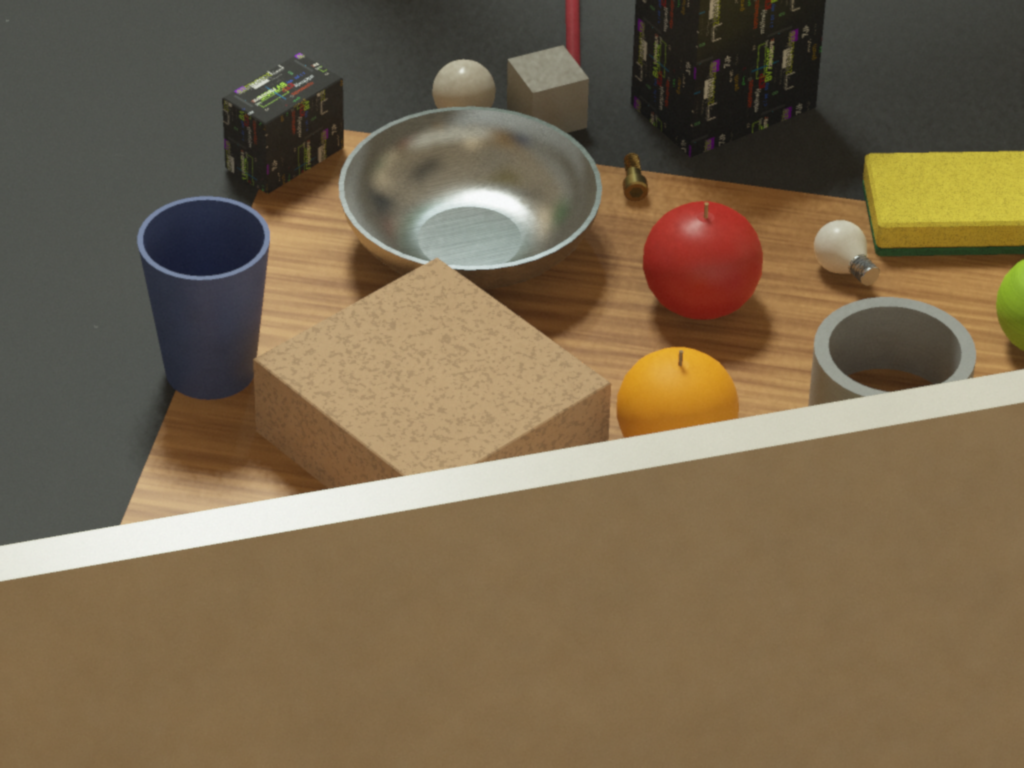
the depth at the ball at (463, 85)? No need to be exact. Tell me briefly.
Answer: Around 2.3 m.
Camera distance of the bolt at (634, 179)? No need to be exact. Tell me briefly.
Answer: 2.2 m.
Distance of the bolt at (634, 179) relative to the box at (283, 123)? No need to be exact. Answer in a sentence.
Answer: I get 0.2 m.
I want to know how far the ball at (463, 85) is from point (166, 356). No need to be exact. Tell me briefly.
Answer: Roughly 0.3 m in a straight line.
please estimate depth for point (321, 231)
No need to be exact. Answer in a sentence.
Answer: It's 2.2 m away.
Compute the depth of the box at (283, 123) in camera coordinates. No need to be exact. Tell me briefly.
Answer: Maybe 2.2 m.
What's the distance to point (166, 356) from the camera position? No need to be exact. Answer in a sentence.
Answer: It's 2.1 m away.
